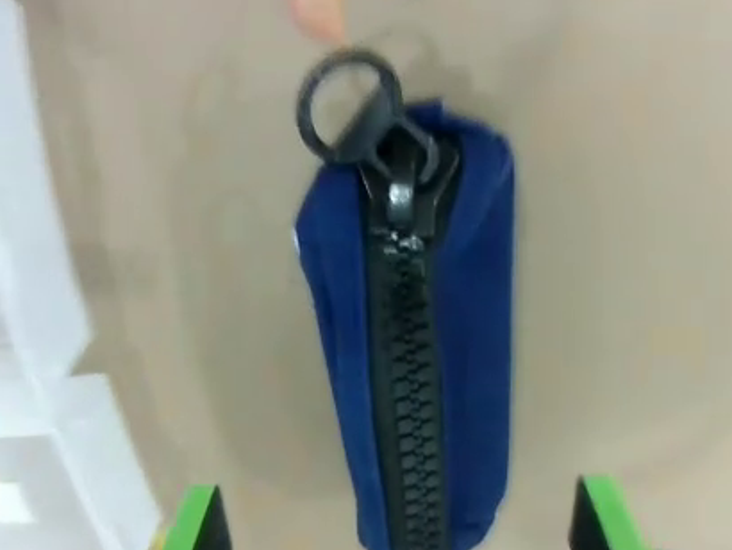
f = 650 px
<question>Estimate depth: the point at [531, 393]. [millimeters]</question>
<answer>Approx. 326 millimeters.</answer>
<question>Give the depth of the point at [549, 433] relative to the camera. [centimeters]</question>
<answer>Approx. 33.4 centimeters.</answer>
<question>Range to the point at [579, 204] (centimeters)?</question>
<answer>Approx. 29.1 centimeters.</answer>
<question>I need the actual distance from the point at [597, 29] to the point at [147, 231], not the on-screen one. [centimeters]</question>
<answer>Approx. 23.4 centimeters.</answer>
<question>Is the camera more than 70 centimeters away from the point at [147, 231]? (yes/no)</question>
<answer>No.</answer>
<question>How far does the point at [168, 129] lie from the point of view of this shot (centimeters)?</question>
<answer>Approx. 29.3 centimeters.</answer>
